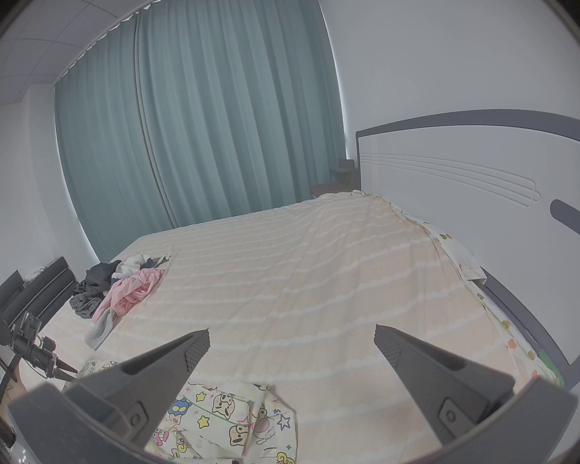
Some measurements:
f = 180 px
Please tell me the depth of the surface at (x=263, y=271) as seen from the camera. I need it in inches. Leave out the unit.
23.7
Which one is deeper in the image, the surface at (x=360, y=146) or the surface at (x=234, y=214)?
surface at (x=234, y=214)
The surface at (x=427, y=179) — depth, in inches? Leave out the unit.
22.3
